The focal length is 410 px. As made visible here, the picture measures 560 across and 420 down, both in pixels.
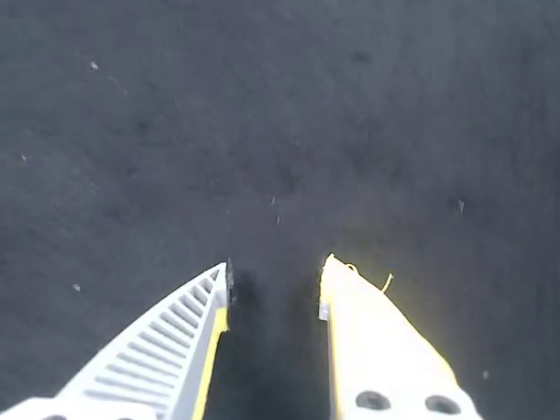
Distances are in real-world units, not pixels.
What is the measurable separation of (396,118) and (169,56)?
0.107m

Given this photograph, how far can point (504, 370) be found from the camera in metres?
0.156

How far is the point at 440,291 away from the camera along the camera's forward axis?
0.164 m

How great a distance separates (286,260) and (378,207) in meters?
0.045

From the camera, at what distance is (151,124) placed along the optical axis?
0.181 m

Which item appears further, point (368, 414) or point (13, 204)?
point (13, 204)

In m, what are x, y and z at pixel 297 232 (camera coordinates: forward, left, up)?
(0.169, -0.007, -0.009)

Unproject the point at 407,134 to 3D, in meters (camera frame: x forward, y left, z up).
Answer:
(0.183, -0.057, 0.034)

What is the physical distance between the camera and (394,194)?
175mm

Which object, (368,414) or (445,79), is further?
(445,79)

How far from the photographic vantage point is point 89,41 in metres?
0.192

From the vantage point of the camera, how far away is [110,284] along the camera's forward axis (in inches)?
6.32

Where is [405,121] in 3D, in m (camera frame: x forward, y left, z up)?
(0.185, -0.056, 0.040)

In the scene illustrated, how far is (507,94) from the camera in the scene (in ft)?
0.626

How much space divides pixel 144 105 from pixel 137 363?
0.126 metres

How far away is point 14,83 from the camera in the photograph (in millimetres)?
184

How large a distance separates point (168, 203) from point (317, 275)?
2.67 inches

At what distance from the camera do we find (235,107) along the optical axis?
0.185 metres

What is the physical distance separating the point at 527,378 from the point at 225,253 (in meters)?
0.125

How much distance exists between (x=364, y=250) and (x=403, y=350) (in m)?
0.079
